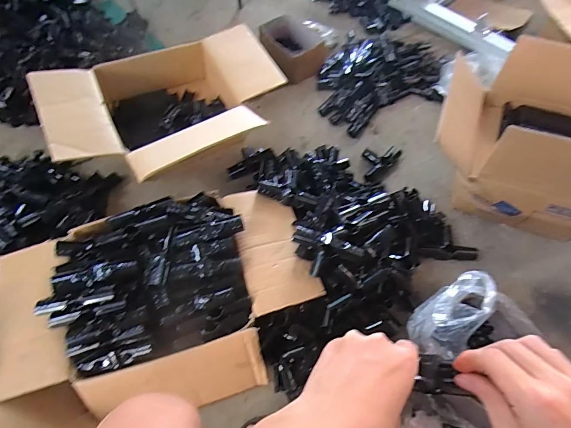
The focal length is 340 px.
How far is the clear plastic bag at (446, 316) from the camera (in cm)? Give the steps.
Edge pixels: (414, 343), (494, 280)
Physical size ~ 19.5 cm
Size in pixels = sqrt((494 - 414)**2 + (343 - 280)**2) = 102 px
Depth = focal length * physical size / size in pixels = 340 * 19.5 / 102 = 65.0 cm
